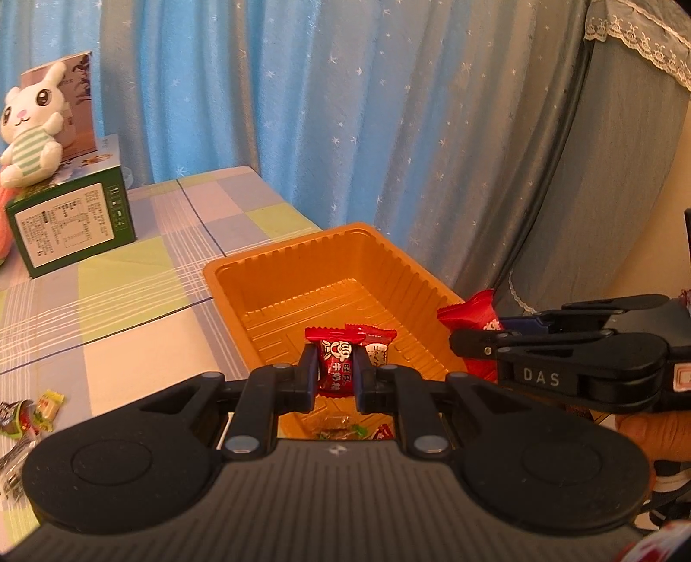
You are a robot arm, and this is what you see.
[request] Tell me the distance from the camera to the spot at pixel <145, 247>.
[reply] The camera is 42.0 cm from the spot at pixel <145, 247>.
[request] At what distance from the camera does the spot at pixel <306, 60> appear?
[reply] It's 64.1 cm away.
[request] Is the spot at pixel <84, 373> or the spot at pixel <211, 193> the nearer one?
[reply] Closer: the spot at pixel <84, 373>
